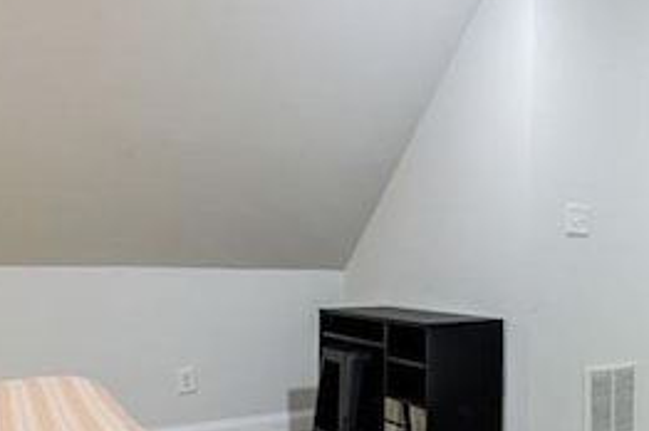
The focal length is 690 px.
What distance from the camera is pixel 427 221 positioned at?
343cm

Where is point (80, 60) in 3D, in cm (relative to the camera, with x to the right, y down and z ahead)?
(-89, -57, 296)

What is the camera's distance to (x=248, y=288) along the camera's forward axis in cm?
405

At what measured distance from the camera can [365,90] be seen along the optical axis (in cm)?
337

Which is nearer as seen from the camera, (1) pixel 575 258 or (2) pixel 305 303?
(1) pixel 575 258

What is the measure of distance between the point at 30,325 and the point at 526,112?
2.55m

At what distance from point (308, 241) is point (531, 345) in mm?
1650

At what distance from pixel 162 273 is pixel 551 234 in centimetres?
209

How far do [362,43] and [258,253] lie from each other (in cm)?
137

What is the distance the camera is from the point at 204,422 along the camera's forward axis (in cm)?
382

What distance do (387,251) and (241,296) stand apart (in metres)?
0.88

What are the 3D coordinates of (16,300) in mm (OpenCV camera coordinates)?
(-1425, 431, 3621)

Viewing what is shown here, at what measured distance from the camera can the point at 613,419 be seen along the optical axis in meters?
2.89

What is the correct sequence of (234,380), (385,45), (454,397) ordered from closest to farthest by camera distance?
1. (454,397)
2. (385,45)
3. (234,380)

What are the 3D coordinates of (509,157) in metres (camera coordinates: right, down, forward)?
(0.79, -0.25, 2.88)

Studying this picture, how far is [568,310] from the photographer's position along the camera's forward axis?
111 inches

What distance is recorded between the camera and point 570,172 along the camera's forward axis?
112 inches

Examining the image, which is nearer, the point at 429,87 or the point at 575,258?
the point at 575,258

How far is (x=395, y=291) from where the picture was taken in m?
3.62

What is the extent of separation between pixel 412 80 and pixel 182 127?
1.07 m

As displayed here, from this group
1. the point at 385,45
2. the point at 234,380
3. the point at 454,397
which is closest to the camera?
the point at 454,397

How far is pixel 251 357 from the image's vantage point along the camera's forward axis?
3971 millimetres
